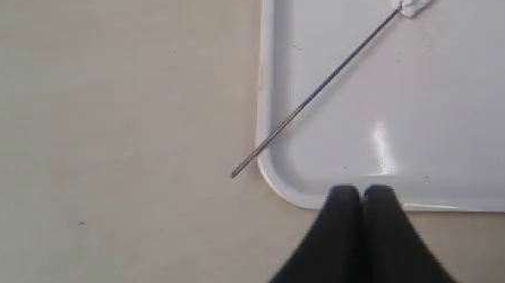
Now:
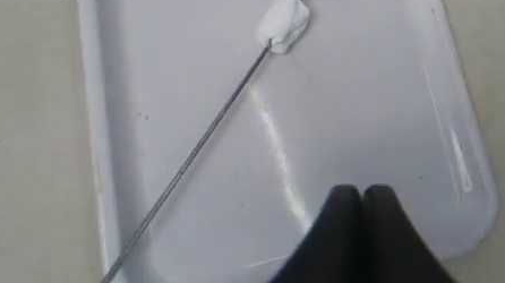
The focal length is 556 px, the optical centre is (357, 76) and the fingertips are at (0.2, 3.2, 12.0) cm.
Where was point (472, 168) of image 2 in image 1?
out of view
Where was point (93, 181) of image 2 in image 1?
[257, 82]
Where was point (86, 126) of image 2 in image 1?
[257, 44]
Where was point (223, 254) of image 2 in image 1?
[345, 161]
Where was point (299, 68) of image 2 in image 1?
[423, 32]
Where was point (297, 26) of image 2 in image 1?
out of view
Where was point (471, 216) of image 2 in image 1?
out of view
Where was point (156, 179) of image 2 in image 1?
[301, 92]
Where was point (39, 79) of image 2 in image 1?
[230, 10]
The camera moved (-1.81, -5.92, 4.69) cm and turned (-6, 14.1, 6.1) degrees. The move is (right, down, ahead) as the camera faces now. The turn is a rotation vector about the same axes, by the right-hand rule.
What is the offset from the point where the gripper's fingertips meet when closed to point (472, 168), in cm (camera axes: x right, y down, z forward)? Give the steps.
Match in image 1: out of view, so can't triangulate
Depth ≈ 31.5 cm
Right of the camera = (x − centre x) × depth ÷ focal length = (472 − 357) × 31.5 ÷ 556 = 6.5 cm
Down from the camera = (y − centre y) × depth ÷ focal length = (168 − 76) × 31.5 ÷ 556 = 5.2 cm
Offset = (right, down, depth) − fingertips = (6.5, 5.2, 31.5) − (0.2, 3.2, 12.0) = (6.3, 2.0, 19.5) cm
Between the fingers? no
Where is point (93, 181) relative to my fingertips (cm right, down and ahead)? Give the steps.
Match in image 1: (257, 82)
Lens distortion: small
Corrected for the turn = (257, 82) rotated by (6, -14.1, -6.1) degrees = (104, 41)
Shift in y = 41 − 181 = -140 px
Pixels from centre = 41 − 76 = -35 px
Depth = (focal length × move down − pixels from centre × move ahead) ÷ shift = (556 × (-5.92) − (-35) × 4.69) ÷ (-140) = (-3291.52 − (-164.15)) ÷ (-140) = -3127.37 ÷ (-140) = 22.3 cm
Right of the camera = (x − centre x) × depth ÷ focal length = (93 − 357) × 22.3 ÷ 556 = -10.6 cm
Down from the camera = (y − centre y) × depth ÷ focal length = (181 − 76) × 22.3 ÷ 556 = 4.2 cm
Offset = (right, down, depth) − fingertips = (-10.6, 4.2, 22.3) − (0.2, 3.2, 12.0) = (-10.8, 1.0, 10.3) cm
Between the fingers? no
